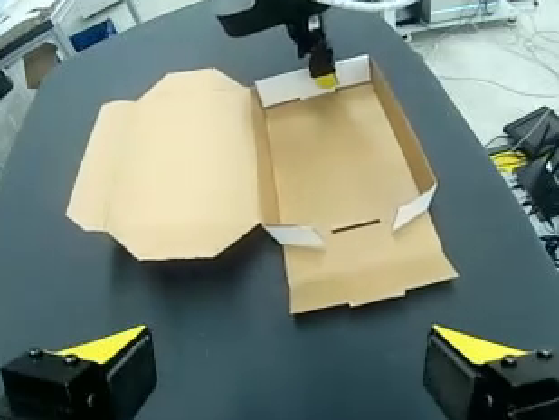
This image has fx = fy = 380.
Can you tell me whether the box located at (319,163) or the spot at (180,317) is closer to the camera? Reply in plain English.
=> Of the box located at (319,163) and the spot at (180,317), the lower depth value goes to the spot at (180,317).
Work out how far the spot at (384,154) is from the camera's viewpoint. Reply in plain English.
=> Measured from the camera, the spot at (384,154) is 15.1 inches away.
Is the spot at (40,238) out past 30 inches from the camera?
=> no
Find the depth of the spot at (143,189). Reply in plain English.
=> From the viewpoint of this photo, the spot at (143,189) is 13.6 inches away.
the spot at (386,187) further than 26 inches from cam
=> no
